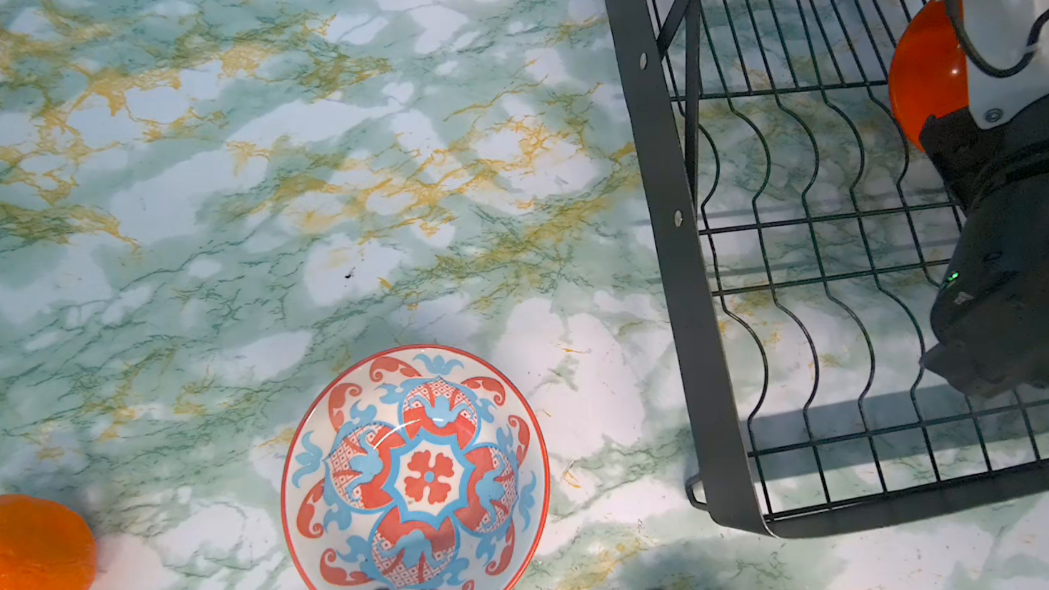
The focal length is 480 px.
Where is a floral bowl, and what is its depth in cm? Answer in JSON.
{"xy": [418, 463], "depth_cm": 27.2}
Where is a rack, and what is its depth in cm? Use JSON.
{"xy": [804, 216], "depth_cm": 33.4}
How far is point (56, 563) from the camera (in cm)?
22.4
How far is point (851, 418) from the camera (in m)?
0.31
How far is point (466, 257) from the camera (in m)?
0.31
